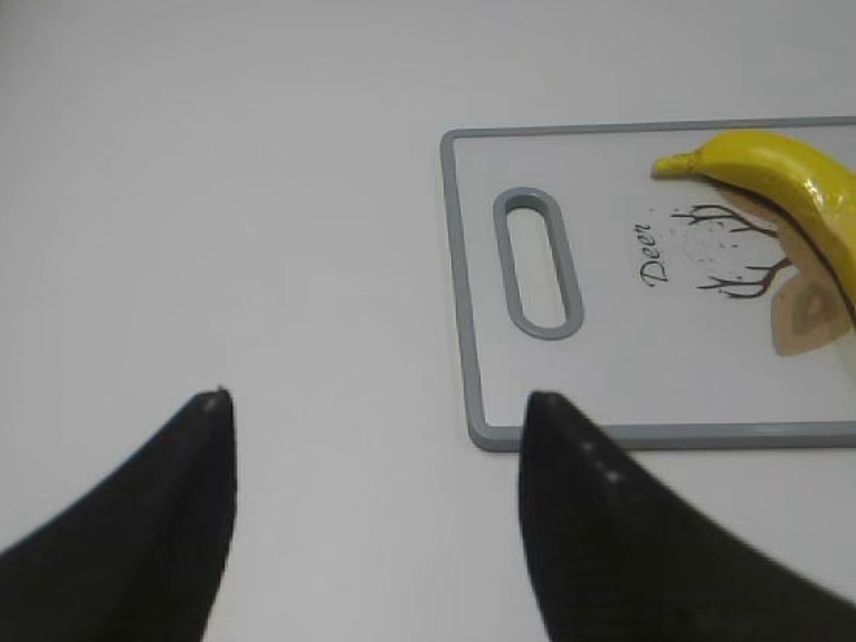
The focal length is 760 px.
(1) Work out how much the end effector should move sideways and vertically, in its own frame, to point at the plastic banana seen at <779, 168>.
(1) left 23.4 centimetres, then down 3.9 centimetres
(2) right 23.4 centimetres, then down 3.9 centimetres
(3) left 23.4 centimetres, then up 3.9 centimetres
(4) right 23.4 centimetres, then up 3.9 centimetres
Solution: 2
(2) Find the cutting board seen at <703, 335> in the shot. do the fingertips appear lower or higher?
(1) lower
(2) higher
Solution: 1
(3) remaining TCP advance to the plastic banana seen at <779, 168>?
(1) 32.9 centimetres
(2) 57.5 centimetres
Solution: 1
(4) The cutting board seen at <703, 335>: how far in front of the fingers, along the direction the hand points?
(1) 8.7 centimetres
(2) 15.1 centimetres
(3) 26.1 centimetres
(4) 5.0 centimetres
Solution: 3
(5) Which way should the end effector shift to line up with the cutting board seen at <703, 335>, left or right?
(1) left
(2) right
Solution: 2
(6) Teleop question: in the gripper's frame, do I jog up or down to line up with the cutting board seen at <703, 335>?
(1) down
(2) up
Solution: 1
